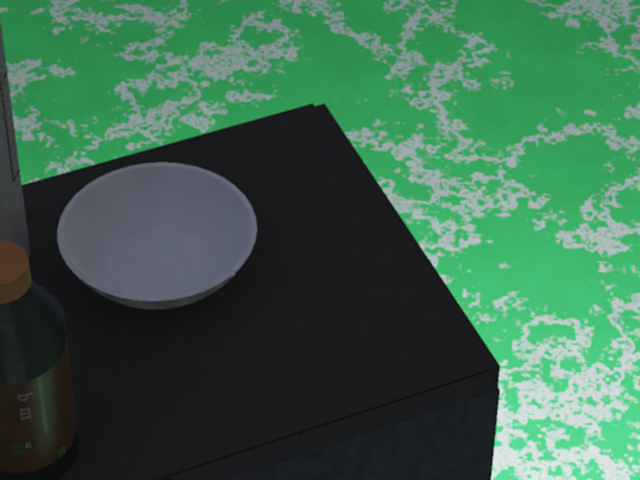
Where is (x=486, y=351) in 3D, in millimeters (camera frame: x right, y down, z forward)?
(91, 61, 1152)

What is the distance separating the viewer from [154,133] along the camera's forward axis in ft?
7.01

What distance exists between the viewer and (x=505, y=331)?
1944mm

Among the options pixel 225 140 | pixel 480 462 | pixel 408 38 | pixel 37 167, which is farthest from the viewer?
pixel 408 38

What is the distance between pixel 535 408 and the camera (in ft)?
6.16

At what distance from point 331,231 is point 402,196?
0.86m

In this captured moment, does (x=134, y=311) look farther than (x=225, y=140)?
No

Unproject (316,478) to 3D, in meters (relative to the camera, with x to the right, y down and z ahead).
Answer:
(-0.002, 0.127, 1.119)

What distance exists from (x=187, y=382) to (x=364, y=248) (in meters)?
0.14

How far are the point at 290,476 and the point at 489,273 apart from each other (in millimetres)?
911

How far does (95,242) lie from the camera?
119.7 cm

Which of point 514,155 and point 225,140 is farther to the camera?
point 514,155

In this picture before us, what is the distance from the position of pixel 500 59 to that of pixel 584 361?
0.43 meters

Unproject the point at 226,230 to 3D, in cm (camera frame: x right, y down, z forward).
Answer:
(-5.3, -0.5, 120.0)

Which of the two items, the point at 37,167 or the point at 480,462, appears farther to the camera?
the point at 37,167

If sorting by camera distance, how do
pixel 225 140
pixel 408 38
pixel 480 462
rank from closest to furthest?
pixel 480 462 → pixel 225 140 → pixel 408 38

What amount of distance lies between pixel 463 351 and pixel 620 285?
859 millimetres

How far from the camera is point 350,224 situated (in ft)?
4.02

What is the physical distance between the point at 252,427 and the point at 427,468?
0.11 meters

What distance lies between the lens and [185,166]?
1212 millimetres

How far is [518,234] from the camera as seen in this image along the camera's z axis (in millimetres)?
2036

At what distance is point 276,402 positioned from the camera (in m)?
1.13

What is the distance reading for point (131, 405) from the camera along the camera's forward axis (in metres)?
1.12
